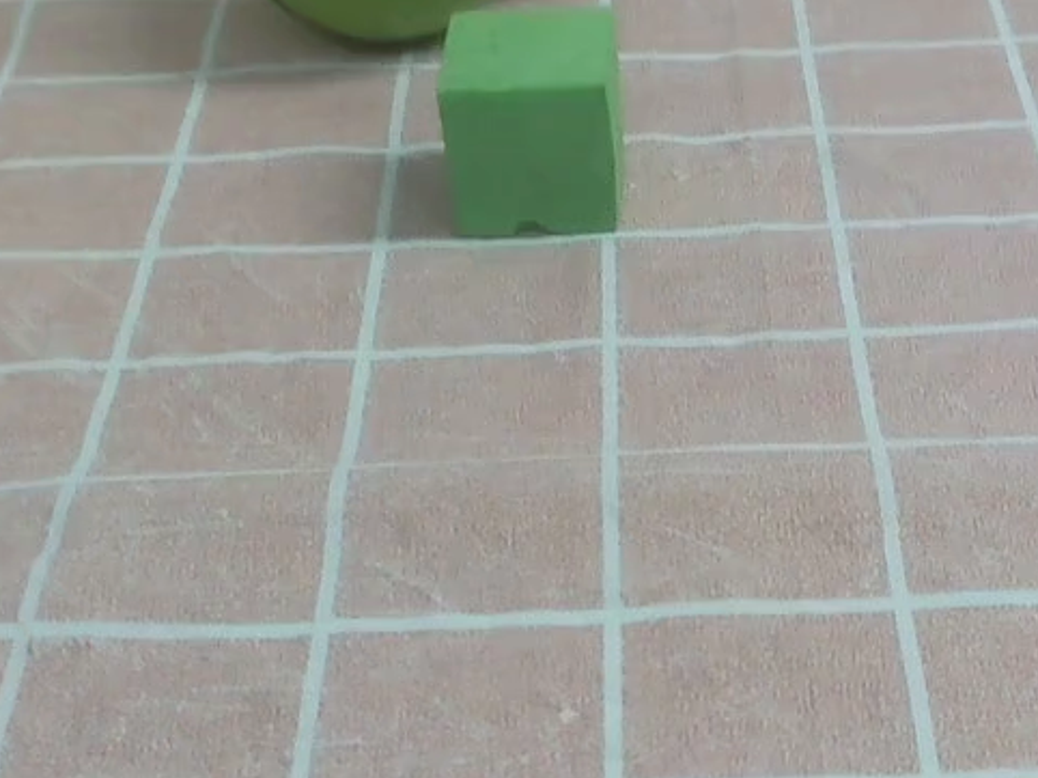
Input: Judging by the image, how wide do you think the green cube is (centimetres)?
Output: 3.6 centimeters wide.
